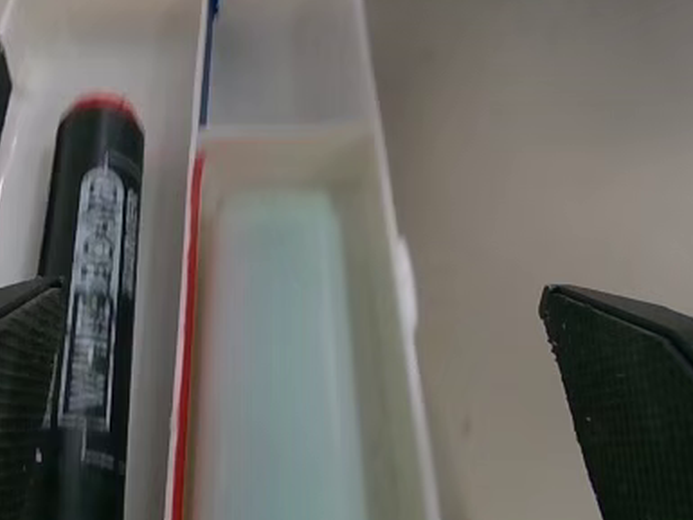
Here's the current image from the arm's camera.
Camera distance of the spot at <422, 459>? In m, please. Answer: 0.120
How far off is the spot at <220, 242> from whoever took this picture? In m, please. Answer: 0.142
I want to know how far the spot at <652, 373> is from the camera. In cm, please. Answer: 8.0
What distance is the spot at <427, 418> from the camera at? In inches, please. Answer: 5.3
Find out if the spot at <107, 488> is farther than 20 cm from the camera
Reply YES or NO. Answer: NO
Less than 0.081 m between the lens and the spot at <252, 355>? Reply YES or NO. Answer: NO
